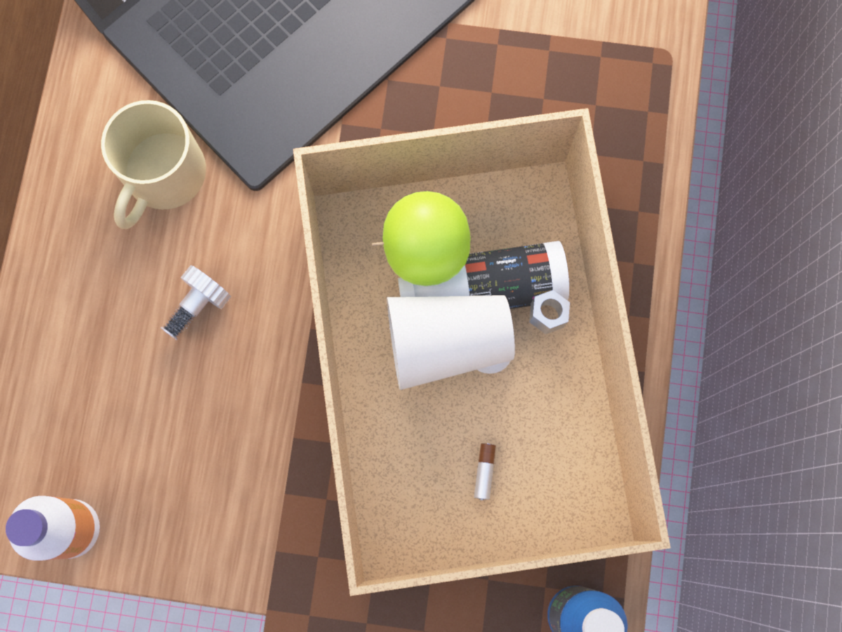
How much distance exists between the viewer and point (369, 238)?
3.402 feet

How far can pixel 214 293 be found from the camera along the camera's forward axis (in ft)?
3.249

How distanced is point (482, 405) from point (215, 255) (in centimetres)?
29.6

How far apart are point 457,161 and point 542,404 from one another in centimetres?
24.2

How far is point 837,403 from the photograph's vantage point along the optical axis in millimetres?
1205

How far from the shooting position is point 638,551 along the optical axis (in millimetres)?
862

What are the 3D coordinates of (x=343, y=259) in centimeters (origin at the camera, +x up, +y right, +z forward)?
(5.4, -7.5, 103.3)

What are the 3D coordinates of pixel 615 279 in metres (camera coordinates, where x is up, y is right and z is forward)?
(0.031, 0.164, 0.908)

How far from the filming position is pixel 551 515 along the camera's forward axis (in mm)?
983

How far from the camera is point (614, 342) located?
3.084 ft

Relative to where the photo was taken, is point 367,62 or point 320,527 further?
point 367,62

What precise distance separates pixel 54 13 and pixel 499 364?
837 mm

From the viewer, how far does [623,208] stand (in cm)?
104.6

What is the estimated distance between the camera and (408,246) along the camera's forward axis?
0.912 m

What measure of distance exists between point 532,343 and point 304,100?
327 mm

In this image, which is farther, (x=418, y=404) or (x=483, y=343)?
(x=418, y=404)

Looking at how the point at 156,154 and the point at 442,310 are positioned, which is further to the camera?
the point at 156,154
